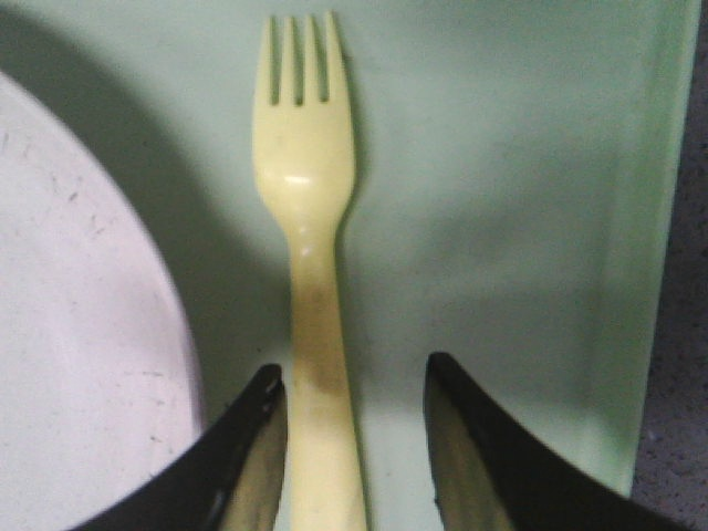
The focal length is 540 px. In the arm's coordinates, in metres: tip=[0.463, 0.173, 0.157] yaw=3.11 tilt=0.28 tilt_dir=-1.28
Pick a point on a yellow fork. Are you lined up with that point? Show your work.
Yellow fork: at (303, 141)
Going straight down, the gripper lands at: (374, 356)
Offset right in the image ~ -0.016 m
Offset up in the image ~ 0.059 m
Image right, in the arm's axes = (cos(yaw), sin(yaw)) = (cos(3.11), sin(3.11)) = (-1.000, 0.032)
Image up, in the arm's axes = (-sin(yaw), cos(yaw)) = (-0.032, -1.000)
Move = offset right * image right + offset up * image up = -0.016 * (-1.000, 0.032) + 0.059 * (-0.032, -1.000) = (0.014, -0.060) m
Goal = tip + move = (0.463, 0.173) + (0.014, -0.060) = (0.477, 0.113) m
Distance to move = sqrt(0.014**2 + (-0.060)**2) = 0.062 m
Lined up (within 0.02 m)? 0.062 >= 0.02, so no
